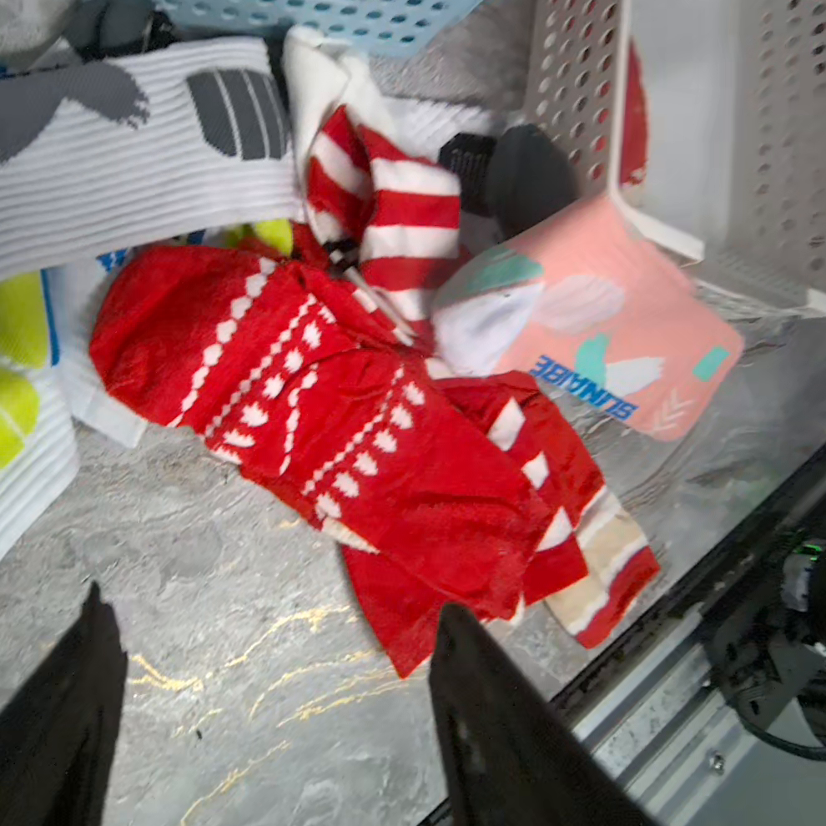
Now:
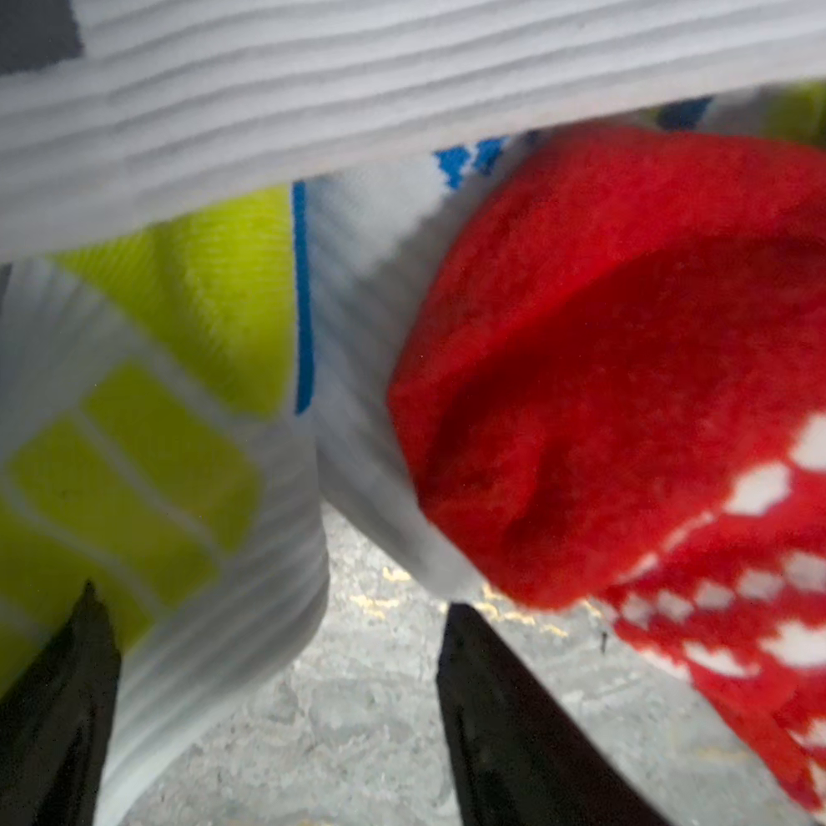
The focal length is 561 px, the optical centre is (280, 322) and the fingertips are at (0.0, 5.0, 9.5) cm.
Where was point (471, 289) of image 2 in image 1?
[116, 304]
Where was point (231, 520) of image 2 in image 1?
[26, 418]
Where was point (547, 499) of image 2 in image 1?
[151, 374]
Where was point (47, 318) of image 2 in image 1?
out of view
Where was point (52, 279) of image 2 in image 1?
out of view
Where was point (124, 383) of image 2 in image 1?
out of view
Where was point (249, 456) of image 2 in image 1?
[34, 386]
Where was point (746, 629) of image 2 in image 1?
[235, 415]
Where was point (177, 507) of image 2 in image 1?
[4, 410]
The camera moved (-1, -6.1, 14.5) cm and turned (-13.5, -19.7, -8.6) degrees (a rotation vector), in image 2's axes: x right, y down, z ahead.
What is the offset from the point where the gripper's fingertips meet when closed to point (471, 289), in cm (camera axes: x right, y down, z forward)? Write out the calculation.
Match in image 1: (116, 304)
Lens distortion: small
Without the rotation = (116, 304) rotated by (13.5, 19.7, 8.6) degrees = (326, 160)
Shift in x = 326 - 471 = -145 px
Pixels from centre = 326 - 280 = 46 px
Depth = (focal length * move right - pixels from centre * move ahead) / shift = (561 * (-1) - 46 * 14.5) / (-145) = (-561 - 667) / (-145) = -1228 / (-145) = 8.5 cm
Right of the camera = (x - centre x) * depth / focal length = (471 - 280) * 8.5 / 561 = 2.9 cm
Down from the camera = (y - centre y) * depth / focal length = (289 - 322) * 8.5 / 561 = -0.5 cm
From the fingertips = (right, down, depth) - fingertips = (2.9, -0.5, 8.5) - (0.0, 5.0, 9.5) = (2.9, -5.5, -1.0) cm
Would the fingertips close on that exact spot? no
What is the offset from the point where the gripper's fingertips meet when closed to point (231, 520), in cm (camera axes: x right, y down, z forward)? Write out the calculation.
Match in image 1: (26, 418)
Lens distortion: small
Without the rotation = (26, 418) rotated by (13.5, 19.7, 8.6) degrees = (234, 260)
Shift in y = 260 - 520 = -260 px
Pixels from centre = 260 - 322 = -62 px
Depth = (focal length * move down - pixels from centre * move ahead) / shift = (561 * (-6.1) - (-62) * 14.5) / (-260) = (-3422.1 - (-899)) / (-260) = -2523.1 / (-260) = 9.7 cm
Right of the camera ~ -0.8 cm
Down from the camera ~ 3.2 cm
From the fingertips = (right, down, depth) - fingertips = (-0.8, 3.2, 9.7) - (0.0, 5.0, 9.5) = (-0.8, -1.8, 0.2) cm
Would the fingertips close on that exact spot? maybe
